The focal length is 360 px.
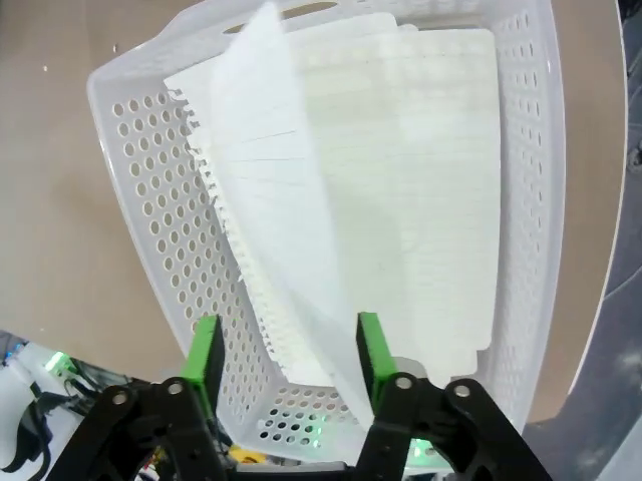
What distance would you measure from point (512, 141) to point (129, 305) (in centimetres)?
36.4

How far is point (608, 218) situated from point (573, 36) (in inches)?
4.47

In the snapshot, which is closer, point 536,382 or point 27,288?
point 536,382

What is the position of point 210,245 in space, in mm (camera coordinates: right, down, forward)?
(-76, -3, 243)

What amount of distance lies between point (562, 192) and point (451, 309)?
0.136 meters

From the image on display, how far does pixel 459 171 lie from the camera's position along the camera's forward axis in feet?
0.633

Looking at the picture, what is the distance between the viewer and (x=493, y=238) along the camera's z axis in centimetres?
20.6

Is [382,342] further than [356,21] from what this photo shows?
No

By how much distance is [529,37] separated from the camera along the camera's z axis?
0.105m

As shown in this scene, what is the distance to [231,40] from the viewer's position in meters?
0.157

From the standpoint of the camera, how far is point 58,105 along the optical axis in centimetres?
25.4

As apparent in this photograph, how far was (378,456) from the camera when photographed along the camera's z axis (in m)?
0.075

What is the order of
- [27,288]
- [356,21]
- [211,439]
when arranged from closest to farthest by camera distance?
[211,439], [356,21], [27,288]

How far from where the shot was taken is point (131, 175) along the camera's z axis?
179 mm

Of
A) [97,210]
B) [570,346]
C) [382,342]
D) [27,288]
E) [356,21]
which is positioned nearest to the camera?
[382,342]

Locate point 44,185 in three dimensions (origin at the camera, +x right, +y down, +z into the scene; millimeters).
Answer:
(-294, -68, 305)

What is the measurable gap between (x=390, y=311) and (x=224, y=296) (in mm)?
119

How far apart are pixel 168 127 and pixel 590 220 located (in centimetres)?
26.9

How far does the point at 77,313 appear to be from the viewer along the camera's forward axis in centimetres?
39.2

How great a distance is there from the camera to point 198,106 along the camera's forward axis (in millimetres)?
205

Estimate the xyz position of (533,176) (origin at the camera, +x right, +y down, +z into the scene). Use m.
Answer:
(0.092, -0.031, 0.138)

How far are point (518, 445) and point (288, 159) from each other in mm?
186

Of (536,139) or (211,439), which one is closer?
(211,439)
